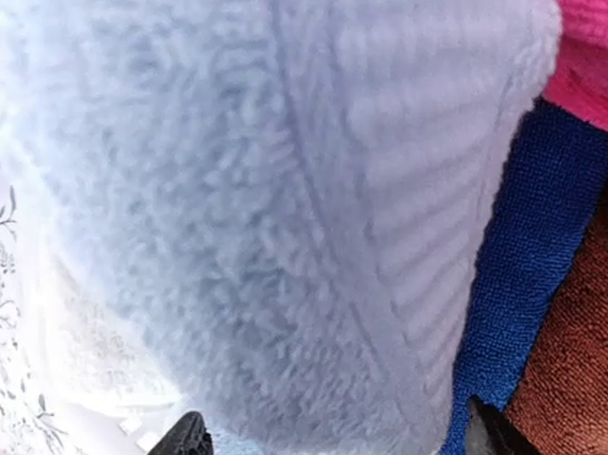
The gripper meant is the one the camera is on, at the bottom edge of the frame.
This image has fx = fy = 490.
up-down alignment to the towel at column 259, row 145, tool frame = Up: 7.1 cm.
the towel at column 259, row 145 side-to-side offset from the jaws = Left: 0.8 cm.
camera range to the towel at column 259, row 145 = 4.6 cm.
